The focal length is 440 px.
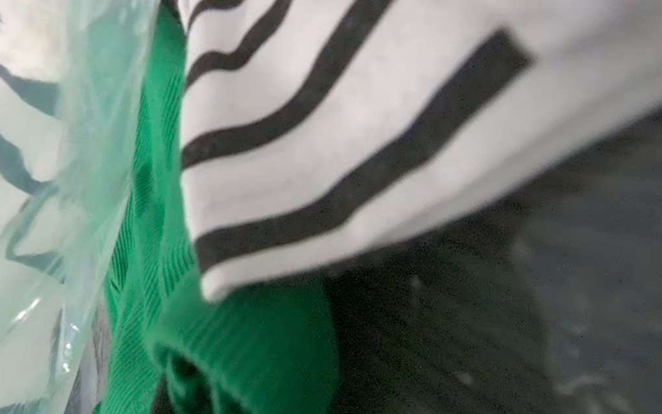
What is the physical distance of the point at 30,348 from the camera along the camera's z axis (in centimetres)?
45.1

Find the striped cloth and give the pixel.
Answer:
(314,49)

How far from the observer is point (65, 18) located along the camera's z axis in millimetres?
256

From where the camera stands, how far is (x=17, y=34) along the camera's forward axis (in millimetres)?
262

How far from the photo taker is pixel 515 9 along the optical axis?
51mm

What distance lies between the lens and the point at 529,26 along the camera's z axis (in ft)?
0.17

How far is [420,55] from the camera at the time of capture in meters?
0.06

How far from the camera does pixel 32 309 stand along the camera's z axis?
0.44 meters
